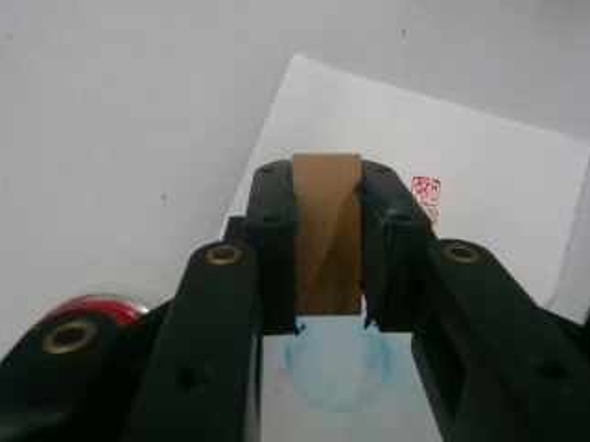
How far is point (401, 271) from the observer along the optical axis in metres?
0.08

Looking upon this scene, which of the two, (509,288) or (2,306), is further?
(2,306)

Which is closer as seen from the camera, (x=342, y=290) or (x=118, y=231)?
(x=342, y=290)

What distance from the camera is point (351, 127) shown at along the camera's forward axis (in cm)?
20.0

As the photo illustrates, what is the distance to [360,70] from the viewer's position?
20.6 cm

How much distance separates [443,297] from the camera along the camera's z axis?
2.74 inches

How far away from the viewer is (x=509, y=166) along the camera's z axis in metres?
0.19

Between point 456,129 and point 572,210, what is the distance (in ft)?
0.21

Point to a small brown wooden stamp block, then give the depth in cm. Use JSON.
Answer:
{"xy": [327, 236], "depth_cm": 9.9}

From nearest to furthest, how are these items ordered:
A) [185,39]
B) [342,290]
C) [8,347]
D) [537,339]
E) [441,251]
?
1. [537,339]
2. [441,251]
3. [342,290]
4. [8,347]
5. [185,39]

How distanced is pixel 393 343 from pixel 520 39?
0.17m

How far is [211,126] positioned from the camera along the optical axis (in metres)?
0.21

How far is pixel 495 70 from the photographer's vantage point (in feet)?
0.65

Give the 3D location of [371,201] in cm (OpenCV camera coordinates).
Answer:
(1.7, -0.4, 9.1)

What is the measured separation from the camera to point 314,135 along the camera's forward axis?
0.658 feet

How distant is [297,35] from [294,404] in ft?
0.60

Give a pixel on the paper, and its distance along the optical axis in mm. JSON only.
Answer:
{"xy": [500, 174], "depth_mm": 187}

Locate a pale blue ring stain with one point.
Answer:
(343, 367)

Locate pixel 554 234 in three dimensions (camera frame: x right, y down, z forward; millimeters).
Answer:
(117, 6, 178)

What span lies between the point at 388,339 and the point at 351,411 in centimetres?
3.4
